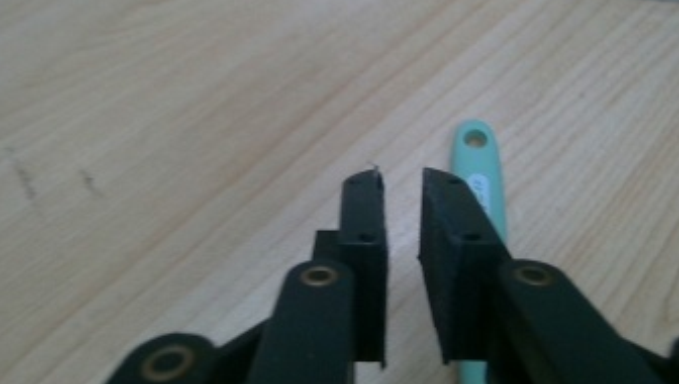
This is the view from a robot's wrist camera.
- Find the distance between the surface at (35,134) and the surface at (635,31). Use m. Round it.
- 0.25 m.
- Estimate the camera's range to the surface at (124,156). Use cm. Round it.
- 18 cm.
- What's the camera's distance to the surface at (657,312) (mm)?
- 128 mm.
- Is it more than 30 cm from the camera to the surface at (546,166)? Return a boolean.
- False
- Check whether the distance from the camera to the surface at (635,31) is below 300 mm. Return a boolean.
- True
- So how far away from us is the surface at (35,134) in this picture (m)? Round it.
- 0.19 m.
